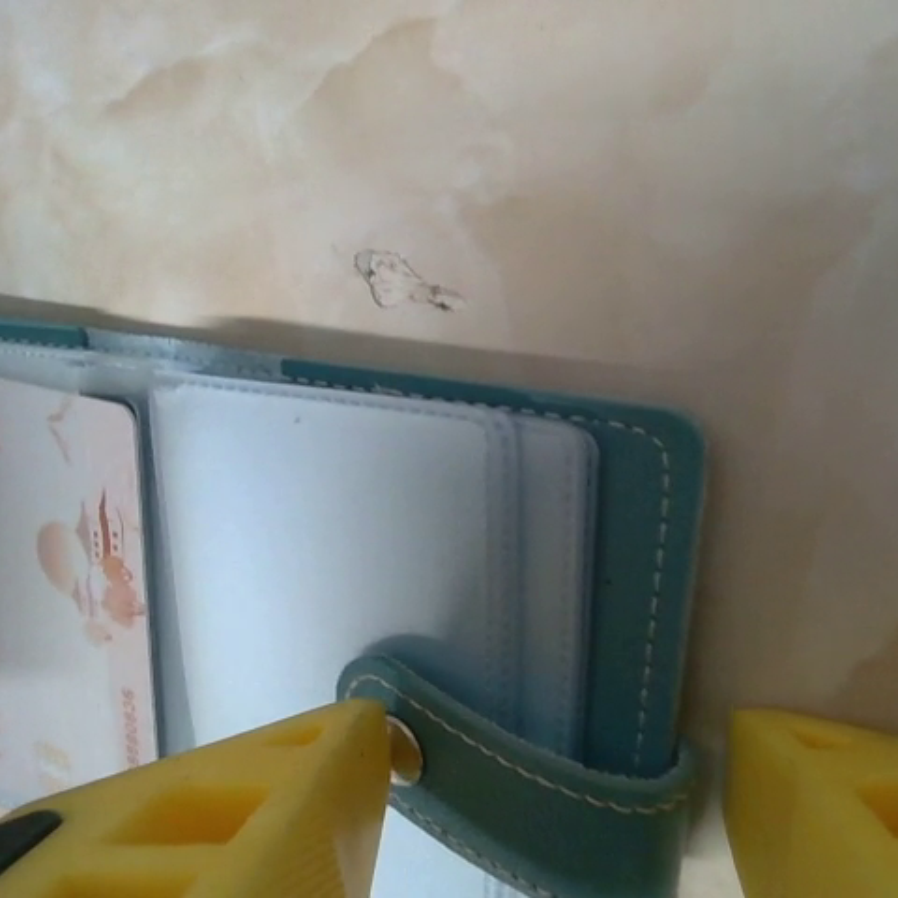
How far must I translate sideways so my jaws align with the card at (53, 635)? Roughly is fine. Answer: Roughly 9 cm left.
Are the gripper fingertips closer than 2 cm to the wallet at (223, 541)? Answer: no
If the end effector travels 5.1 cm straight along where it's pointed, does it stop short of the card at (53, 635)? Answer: no
